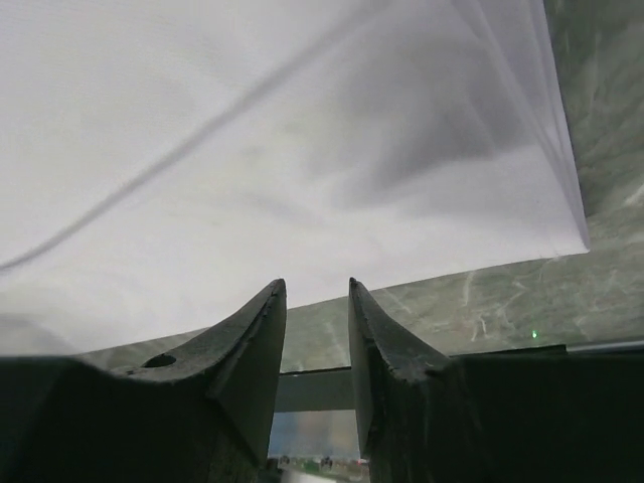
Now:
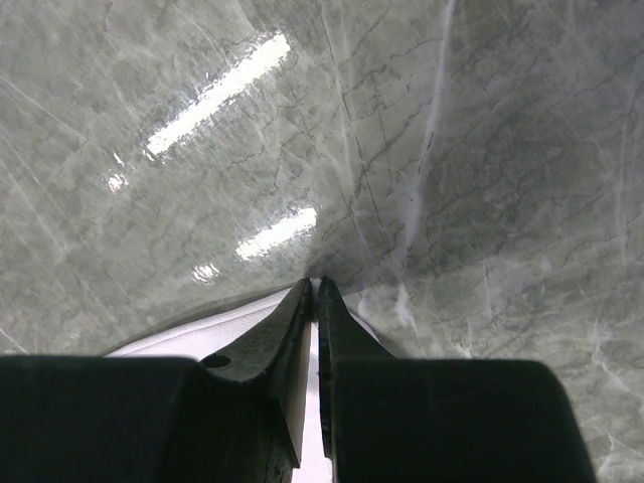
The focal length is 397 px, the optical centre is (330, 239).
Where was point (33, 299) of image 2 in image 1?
out of view
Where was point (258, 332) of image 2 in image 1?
on the gripper
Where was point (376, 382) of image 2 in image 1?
on the gripper
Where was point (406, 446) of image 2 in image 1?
on the gripper
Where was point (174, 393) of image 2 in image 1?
on the gripper
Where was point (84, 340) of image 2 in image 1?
out of view
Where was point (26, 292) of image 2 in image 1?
out of view
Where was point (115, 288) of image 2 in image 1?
out of view
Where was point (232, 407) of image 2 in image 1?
on the gripper
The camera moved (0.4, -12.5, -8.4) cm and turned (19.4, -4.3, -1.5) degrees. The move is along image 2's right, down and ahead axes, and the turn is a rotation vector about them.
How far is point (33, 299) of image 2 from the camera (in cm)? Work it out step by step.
In image 1: out of view, so can't triangulate
Estimated depth ≈ 19.1 cm
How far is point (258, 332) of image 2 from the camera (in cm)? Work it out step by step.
In image 1: it moves with the camera, so can't triangulate
Estimated depth ≈ 9.4 cm
